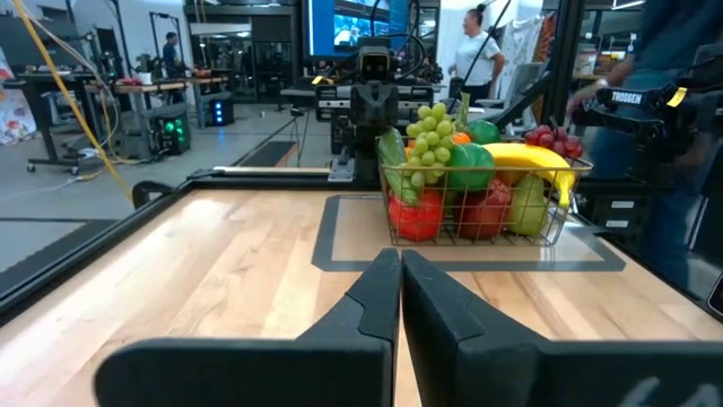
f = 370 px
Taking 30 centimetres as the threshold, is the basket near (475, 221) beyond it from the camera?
Yes.

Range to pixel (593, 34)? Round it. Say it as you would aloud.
Five hundred forty-seven centimetres.

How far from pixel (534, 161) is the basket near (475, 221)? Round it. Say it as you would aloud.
Eleven centimetres.

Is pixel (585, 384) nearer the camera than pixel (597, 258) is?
Yes.

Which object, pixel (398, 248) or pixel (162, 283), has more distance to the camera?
Pixel (398, 248).

